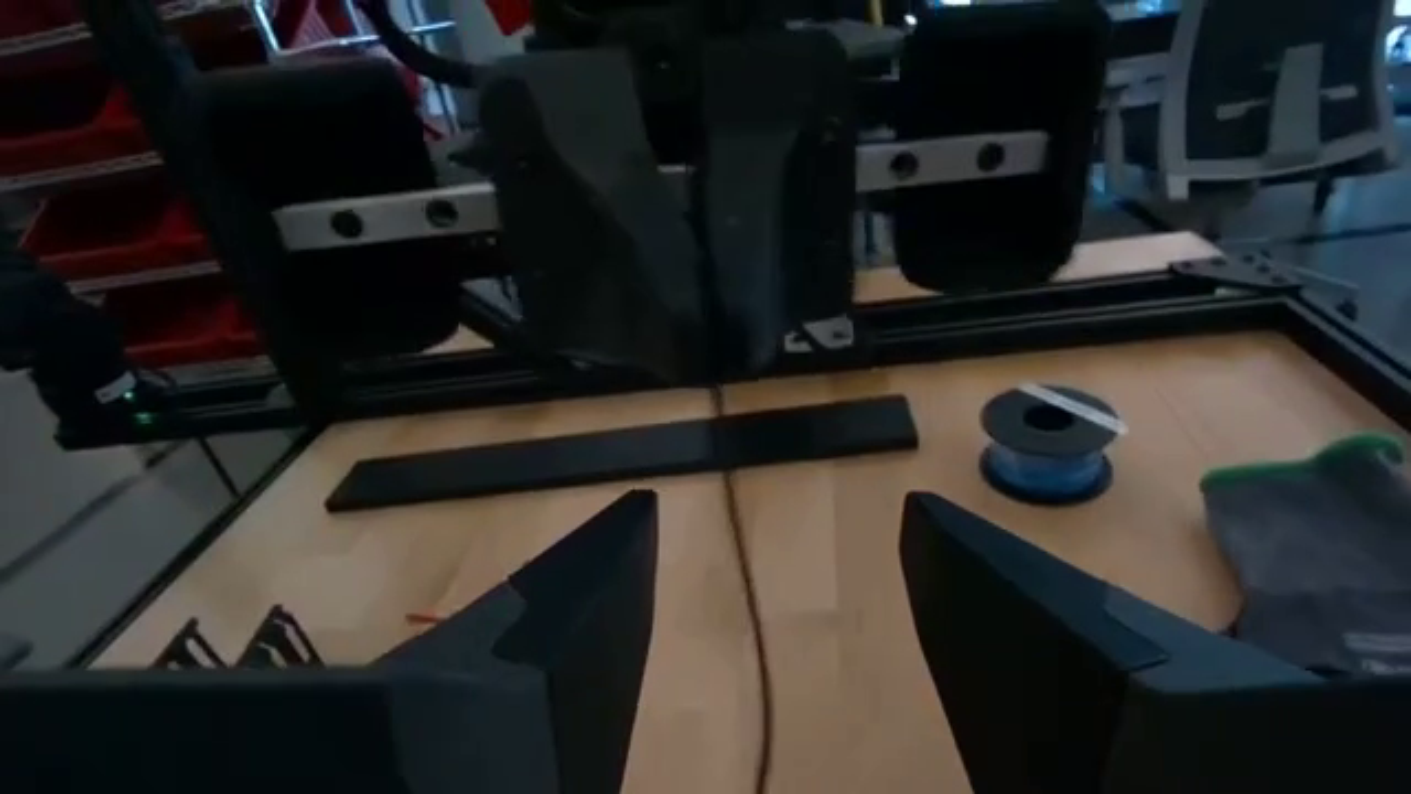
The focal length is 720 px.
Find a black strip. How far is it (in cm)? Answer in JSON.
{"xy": [845, 428], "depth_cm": 46.1}
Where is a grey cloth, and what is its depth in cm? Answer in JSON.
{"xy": [1310, 517], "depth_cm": 30.9}
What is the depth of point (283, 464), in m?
0.562
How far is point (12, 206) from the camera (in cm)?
200.4
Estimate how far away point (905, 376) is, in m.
0.511
